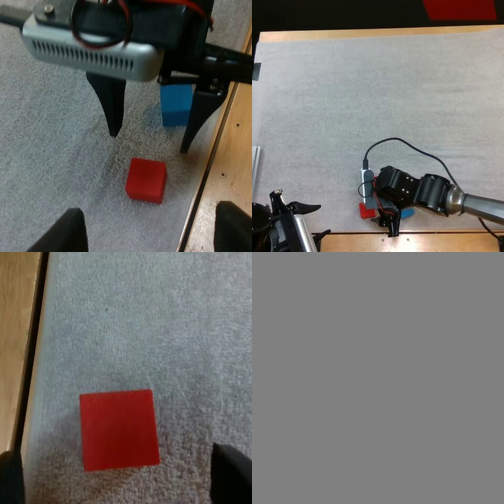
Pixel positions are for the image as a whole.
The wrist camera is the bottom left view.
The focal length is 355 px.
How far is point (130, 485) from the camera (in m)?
0.22
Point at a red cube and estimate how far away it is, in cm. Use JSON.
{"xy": [120, 428], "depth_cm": 18.5}
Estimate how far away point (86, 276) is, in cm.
24.8
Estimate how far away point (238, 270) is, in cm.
25.2
